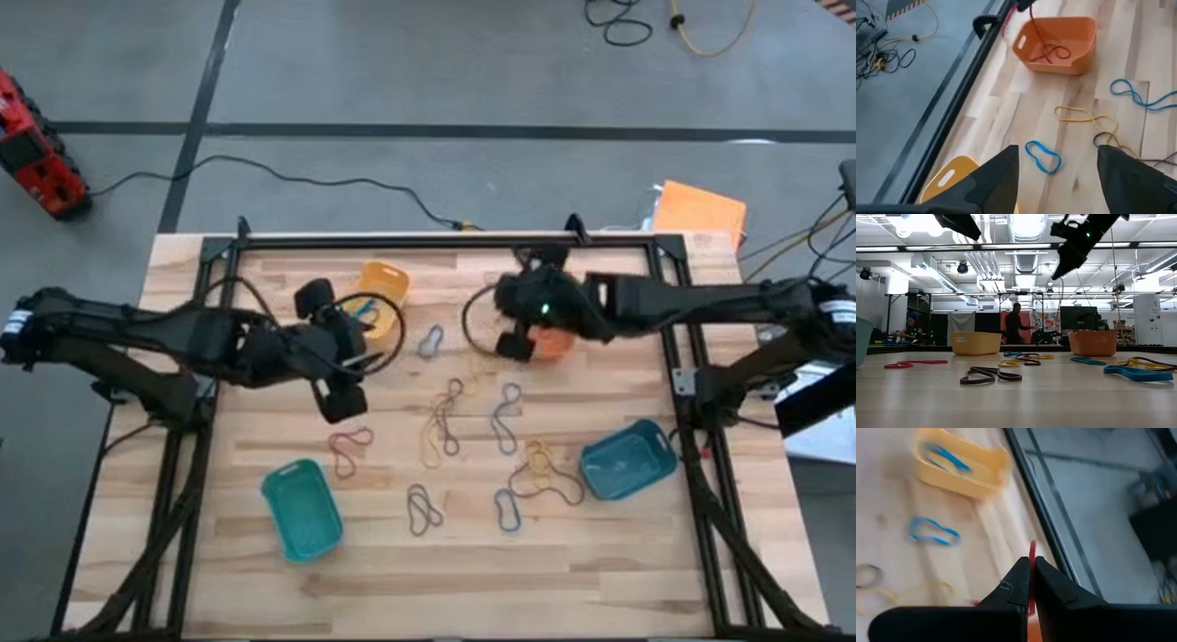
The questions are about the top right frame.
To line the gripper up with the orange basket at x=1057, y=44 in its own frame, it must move 0.018m up.
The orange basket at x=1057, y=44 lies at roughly 0.511m from the camera.
